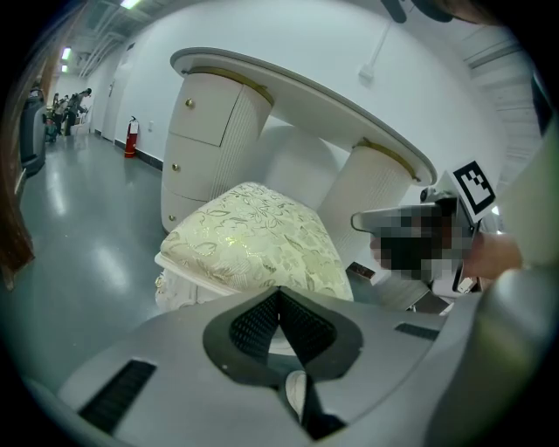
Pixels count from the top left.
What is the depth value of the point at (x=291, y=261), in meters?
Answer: The z-distance from the camera to the point at (x=291, y=261) is 0.181 meters.
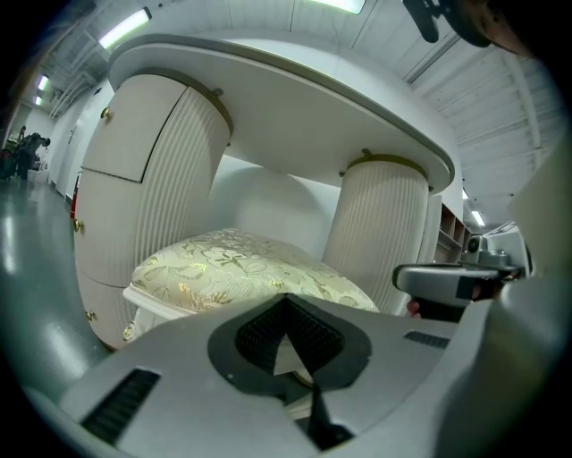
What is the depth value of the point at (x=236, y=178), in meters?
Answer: The z-distance from the camera to the point at (x=236, y=178) is 0.540 meters.
